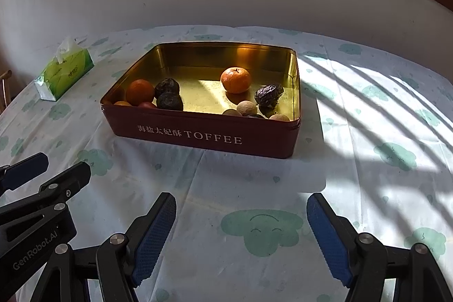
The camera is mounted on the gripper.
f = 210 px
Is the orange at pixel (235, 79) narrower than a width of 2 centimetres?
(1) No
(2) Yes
(1) No
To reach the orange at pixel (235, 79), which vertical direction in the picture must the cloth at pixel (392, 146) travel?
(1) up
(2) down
(1) up
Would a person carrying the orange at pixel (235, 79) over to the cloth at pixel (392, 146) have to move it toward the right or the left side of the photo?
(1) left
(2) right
(2) right
